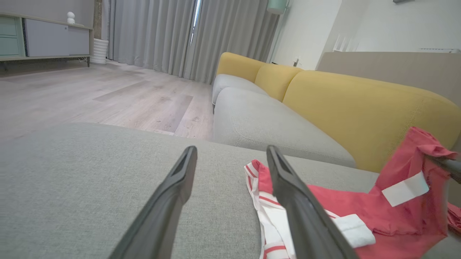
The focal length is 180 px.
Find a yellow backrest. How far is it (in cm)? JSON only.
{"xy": [364, 110], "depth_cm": 79.3}
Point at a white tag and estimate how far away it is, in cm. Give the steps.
Pixel: (412, 187)
Edges: (401, 180), (410, 199)
Span in the image = √((410 − 401)² + (199 − 180)²) = 21 px
Actual span ≈ 2.7 cm
Depth = focal length × actual span ÷ span in the image = 180 × 2.7 ÷ 21 = 23.1 cm
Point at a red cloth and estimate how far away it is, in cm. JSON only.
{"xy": [407, 226], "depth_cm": 25.0}
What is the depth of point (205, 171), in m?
0.300
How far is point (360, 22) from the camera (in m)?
1.633
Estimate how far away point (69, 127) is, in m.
0.347
